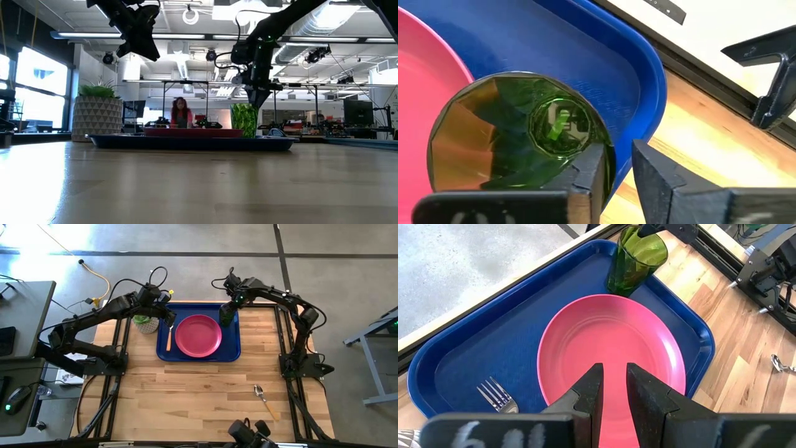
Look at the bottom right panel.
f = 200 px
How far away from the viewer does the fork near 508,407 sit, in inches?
11 in
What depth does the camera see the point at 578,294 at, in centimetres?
40 cm
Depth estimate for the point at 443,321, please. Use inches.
12 in
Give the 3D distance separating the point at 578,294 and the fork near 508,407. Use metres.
0.23 m
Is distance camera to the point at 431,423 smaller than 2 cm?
no
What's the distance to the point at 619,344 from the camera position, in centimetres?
37 cm
